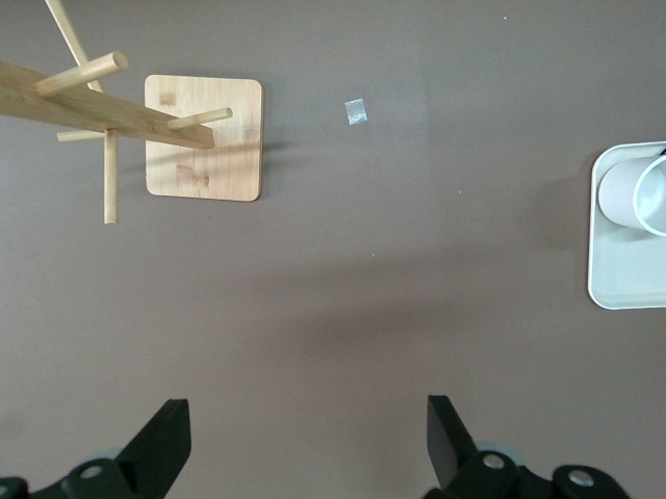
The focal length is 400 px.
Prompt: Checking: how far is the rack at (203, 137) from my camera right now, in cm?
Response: 50.7 cm.

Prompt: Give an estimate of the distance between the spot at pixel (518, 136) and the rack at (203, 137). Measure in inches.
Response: 16.0 in.

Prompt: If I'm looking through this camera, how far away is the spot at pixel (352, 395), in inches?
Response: 23.7 in.

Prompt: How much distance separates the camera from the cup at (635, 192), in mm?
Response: 449 mm.

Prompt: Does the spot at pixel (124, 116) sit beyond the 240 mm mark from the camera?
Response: Yep.

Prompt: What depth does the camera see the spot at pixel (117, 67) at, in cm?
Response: 21.8 cm.

